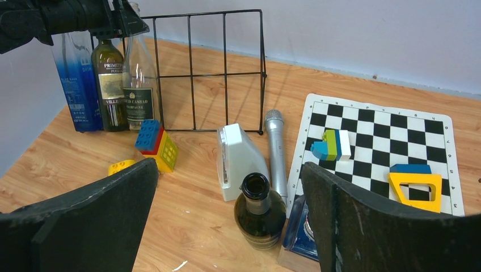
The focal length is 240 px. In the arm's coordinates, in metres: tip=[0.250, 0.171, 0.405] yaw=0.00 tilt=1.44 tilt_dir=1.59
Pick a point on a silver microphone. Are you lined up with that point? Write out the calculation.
Silver microphone: pixel (274, 122)
Going straight down, the gripper lands at: (252, 229)
Gap right in the image ≈ 0.050 m
Gap up in the image ≈ 0.267 m
Image right, in the arm's axes = (cos(yaw), sin(yaw)) = (cos(0.00), sin(0.00)) = (1.000, 0.000)
Image up, in the arm's axes = (-sin(yaw), cos(yaw)) = (0.000, 1.000)
Move = gap right × image right + gap up × image up = 0.050 × (1.000, 0.000) + 0.267 × (0.000, 1.000) = (0.050, 0.267) m
Goal = tip + move = (0.250, 0.171) + (0.050, 0.267) = (0.300, 0.438) m
Distance to move = √(0.050² + 0.267²) = 0.272 m
Lined up (within 0.02 m)? 0.272 ≥ 0.02, so no
